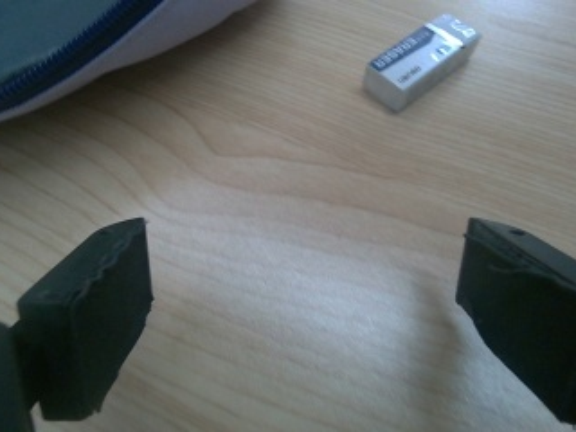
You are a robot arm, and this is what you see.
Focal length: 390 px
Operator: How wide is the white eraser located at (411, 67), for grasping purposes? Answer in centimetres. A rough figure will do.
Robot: About 2 centimetres.
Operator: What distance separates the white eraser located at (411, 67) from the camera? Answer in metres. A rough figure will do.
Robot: About 0.13 metres.
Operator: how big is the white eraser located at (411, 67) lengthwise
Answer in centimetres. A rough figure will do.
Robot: About 4 centimetres.
